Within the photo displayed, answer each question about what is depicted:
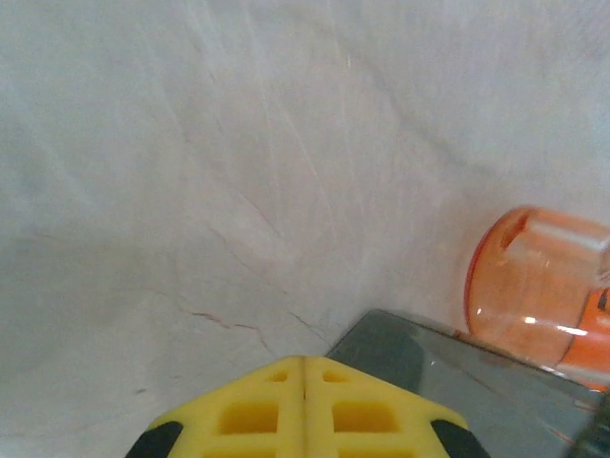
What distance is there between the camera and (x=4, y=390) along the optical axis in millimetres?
103

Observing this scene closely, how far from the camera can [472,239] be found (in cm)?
24.4

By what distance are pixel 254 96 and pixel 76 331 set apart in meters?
0.092

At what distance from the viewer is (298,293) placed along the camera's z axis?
0.532 ft

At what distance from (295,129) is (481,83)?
0.139 metres

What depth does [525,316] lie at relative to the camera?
8.56 inches

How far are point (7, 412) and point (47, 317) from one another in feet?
0.086

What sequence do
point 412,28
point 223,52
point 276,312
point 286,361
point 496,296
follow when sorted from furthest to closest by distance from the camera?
point 496,296
point 412,28
point 276,312
point 223,52
point 286,361

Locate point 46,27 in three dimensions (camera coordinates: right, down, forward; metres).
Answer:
(-0.065, -0.050, 0.098)

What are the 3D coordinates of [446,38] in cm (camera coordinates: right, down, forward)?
(7.2, -9.7, 20.2)

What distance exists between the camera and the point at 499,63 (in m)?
0.237

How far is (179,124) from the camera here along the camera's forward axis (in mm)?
122

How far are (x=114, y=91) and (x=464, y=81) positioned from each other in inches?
7.14

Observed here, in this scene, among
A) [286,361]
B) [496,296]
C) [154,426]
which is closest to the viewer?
[154,426]

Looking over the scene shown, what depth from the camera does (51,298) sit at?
0.350 ft

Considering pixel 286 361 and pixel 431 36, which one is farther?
pixel 431 36

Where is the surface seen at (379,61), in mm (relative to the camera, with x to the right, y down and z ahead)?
(32, -73, 173)

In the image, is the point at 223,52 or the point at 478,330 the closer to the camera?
the point at 223,52

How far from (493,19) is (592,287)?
0.156m

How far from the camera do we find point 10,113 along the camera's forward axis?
0.315ft

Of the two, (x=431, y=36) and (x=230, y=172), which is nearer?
(x=230, y=172)

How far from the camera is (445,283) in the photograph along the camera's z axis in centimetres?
23.1

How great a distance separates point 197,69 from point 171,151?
0.027 metres
